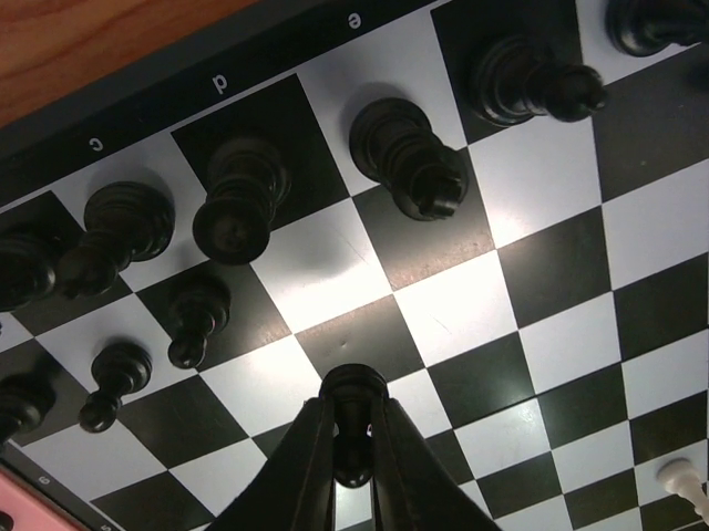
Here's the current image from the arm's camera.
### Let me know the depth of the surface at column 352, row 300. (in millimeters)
Roughly 124 millimeters.

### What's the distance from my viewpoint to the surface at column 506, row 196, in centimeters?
Roughly 11 centimeters.

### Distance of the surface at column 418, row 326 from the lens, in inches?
Roughly 5 inches.

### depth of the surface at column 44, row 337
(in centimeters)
Roughly 12 centimeters.

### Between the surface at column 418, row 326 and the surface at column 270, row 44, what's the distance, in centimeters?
Roughly 8 centimeters.

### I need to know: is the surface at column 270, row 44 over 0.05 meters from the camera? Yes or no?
Yes.

